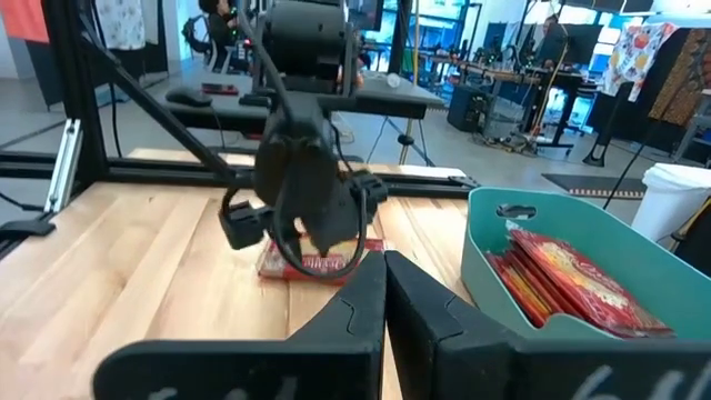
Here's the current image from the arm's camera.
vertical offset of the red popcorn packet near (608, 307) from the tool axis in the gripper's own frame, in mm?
down: 169 millimeters
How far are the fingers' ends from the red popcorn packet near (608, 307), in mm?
360 millimeters
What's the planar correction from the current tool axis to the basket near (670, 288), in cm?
right: 31.6 centimeters, down: 15.6 centimeters
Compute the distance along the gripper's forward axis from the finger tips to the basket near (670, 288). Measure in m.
0.217 meters
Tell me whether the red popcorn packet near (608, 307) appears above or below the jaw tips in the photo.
below
